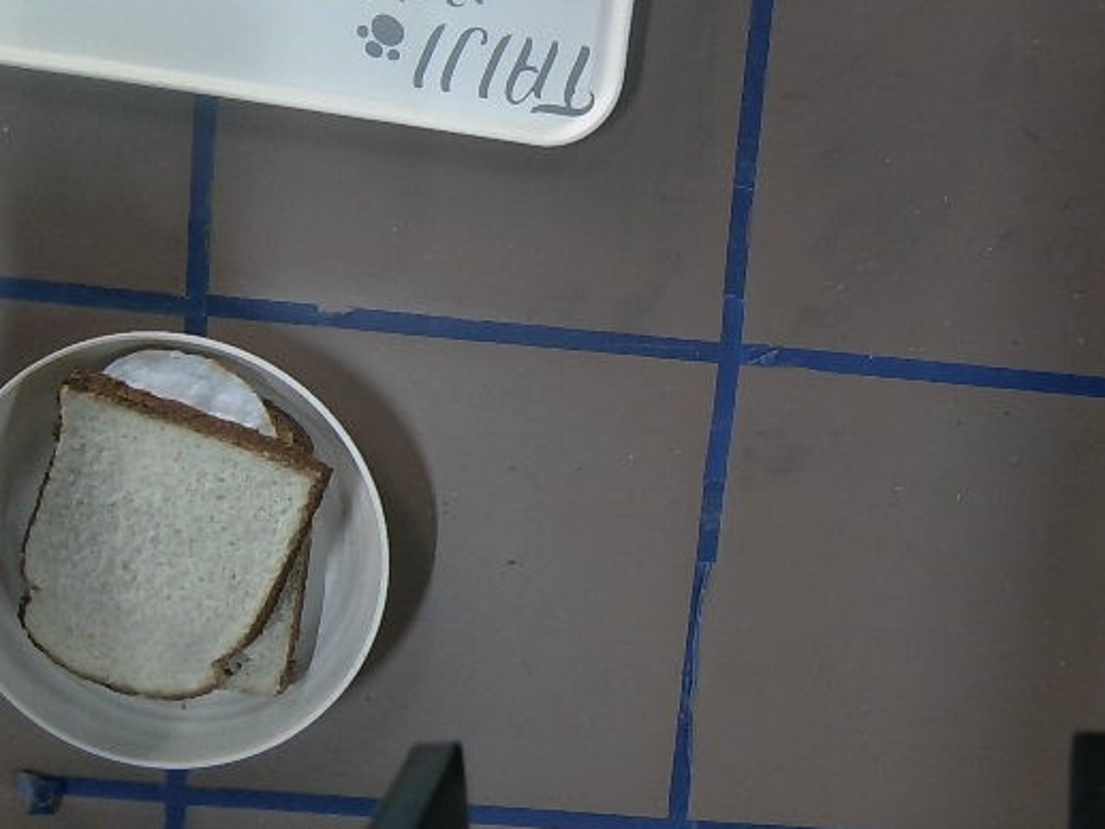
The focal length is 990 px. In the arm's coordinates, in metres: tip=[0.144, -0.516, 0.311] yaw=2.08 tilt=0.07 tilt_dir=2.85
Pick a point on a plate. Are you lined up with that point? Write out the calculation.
Plate: pixel (221, 727)
Spot straight below the gripper: (684, 484)
Offset right in the picture ≈ -0.219 m
Offset up in the picture ≈ -0.109 m
Picture right, in the arm's axes = (cos(yaw), sin(yaw)) = (cos(2.08), sin(2.08)) = (-0.487, 0.873)
Picture up, in the arm's axes = (-sin(yaw), cos(yaw)) = (-0.873, -0.487)
Move = offset right × picture right + offset up × picture up = -0.219 × (-0.487, 0.873) + (-0.109) × (-0.873, -0.487) = (0.202, -0.138) m
Goal = tip + move = (0.144, -0.516) + (0.202, -0.138) = (0.346, -0.654) m
Distance to move = √(0.202² + (-0.138)²) = 0.245 m
Lined up (within 0.02 m)? 0.245 ≥ 0.02, so no
